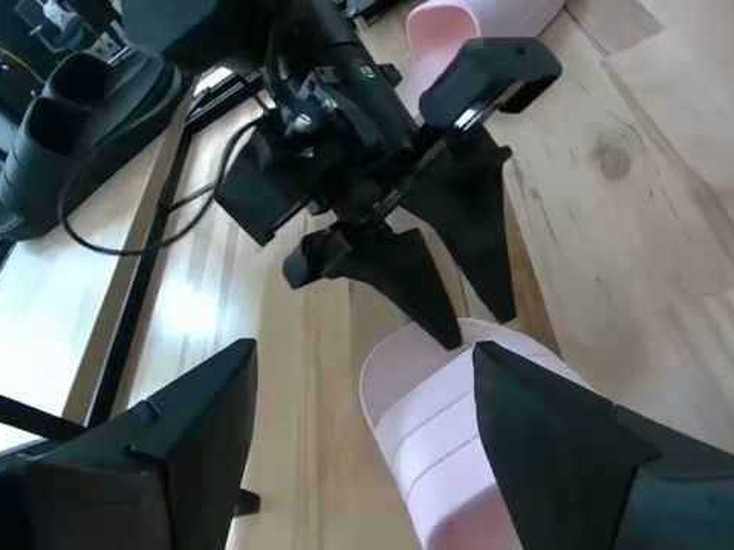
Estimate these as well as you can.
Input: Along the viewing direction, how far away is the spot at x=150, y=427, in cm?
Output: About 6.4cm from the camera.
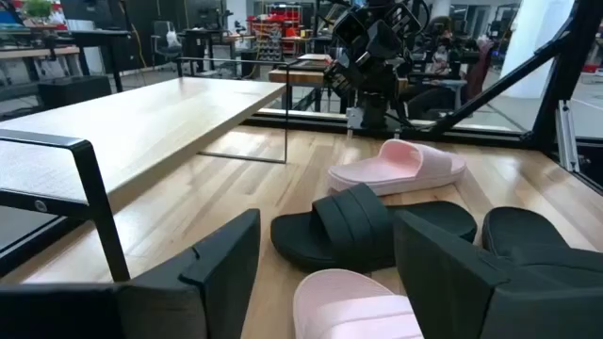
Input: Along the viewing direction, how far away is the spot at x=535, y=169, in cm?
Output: About 58.3cm from the camera.
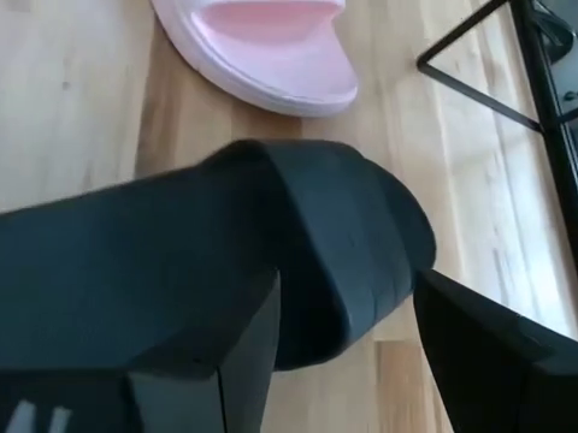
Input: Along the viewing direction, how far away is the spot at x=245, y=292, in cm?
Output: About 8.8cm from the camera.
